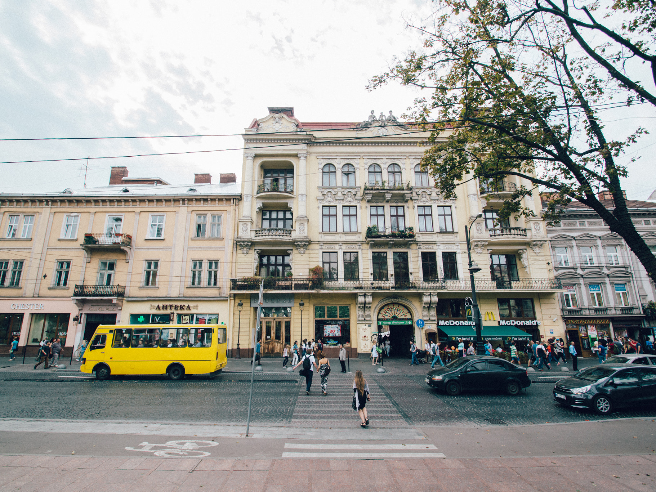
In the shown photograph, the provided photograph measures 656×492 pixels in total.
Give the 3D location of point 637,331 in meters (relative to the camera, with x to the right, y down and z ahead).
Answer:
(25.68, 7.11, 27.06)

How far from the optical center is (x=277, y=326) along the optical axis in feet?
83.3

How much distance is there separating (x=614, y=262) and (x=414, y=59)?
2838 centimetres

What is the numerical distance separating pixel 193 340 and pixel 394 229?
17560 mm

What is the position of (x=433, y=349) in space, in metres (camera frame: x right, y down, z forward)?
(6.85, 6.73, 21.08)

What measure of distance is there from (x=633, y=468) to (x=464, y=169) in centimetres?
976

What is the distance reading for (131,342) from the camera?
1598cm

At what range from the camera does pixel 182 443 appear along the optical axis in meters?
7.27

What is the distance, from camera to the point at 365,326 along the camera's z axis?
25.3m

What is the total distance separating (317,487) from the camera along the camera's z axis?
5352mm

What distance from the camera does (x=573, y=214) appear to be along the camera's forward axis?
28.6 metres

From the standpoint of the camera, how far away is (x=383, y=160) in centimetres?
2863

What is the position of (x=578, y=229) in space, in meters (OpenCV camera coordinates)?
(22.00, -1.45, 28.61)

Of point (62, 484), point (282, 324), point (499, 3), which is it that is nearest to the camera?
point (62, 484)

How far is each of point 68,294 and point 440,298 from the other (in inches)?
1176

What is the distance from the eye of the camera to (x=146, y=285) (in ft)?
86.1

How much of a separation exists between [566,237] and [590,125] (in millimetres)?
23019

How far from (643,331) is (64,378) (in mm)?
40529

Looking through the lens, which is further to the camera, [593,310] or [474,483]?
[593,310]

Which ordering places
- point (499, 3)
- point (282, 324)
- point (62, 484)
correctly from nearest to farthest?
1. point (62, 484)
2. point (499, 3)
3. point (282, 324)

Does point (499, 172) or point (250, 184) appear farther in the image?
point (250, 184)

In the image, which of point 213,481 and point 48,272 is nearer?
point 213,481

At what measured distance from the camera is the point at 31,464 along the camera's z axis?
6.03m
